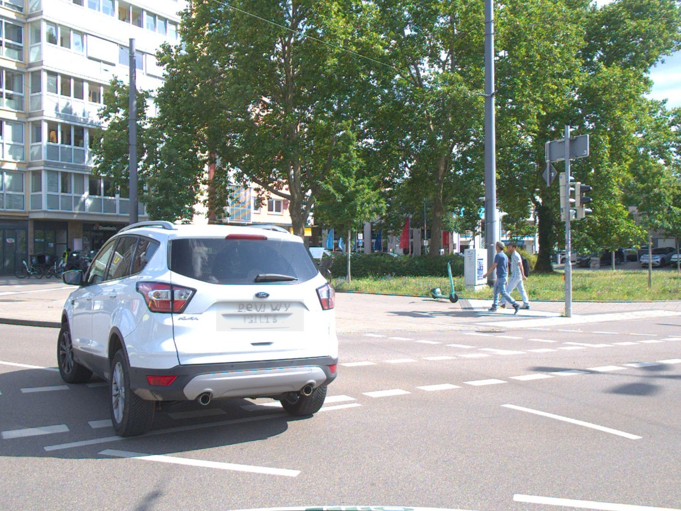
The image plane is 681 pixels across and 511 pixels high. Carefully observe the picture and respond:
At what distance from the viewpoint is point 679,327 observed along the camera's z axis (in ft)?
46.9

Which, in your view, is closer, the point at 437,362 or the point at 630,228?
the point at 437,362

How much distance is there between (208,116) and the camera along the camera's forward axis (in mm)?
38516

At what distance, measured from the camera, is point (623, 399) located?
693 centimetres

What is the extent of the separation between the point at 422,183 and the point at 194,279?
36.2 metres

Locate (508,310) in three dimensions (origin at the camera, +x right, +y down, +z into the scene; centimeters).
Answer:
(427, 133, 1755)

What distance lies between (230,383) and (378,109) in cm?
3326

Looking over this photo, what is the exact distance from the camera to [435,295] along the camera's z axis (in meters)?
21.0

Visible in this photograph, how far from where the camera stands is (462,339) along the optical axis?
12.2 m

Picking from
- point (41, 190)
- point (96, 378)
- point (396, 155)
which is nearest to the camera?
point (96, 378)

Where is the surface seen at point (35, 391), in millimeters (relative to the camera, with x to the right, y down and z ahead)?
(-3240, 1380, 7222)

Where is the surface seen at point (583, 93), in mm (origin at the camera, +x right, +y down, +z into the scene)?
(13242, -8395, 37729)

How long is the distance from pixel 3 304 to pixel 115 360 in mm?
14921

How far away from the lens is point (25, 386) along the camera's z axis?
296 inches

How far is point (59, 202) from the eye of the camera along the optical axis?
3951cm

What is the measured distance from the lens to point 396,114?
35.9m

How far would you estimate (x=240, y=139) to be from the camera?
41562 mm

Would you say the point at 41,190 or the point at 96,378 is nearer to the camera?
the point at 96,378

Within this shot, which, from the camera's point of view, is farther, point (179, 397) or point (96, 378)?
point (96, 378)

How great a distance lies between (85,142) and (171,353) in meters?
39.7

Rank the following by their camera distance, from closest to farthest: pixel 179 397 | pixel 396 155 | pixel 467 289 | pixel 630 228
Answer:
pixel 179 397, pixel 467 289, pixel 396 155, pixel 630 228

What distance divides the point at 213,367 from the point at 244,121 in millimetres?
40390

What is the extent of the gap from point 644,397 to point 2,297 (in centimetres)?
2053
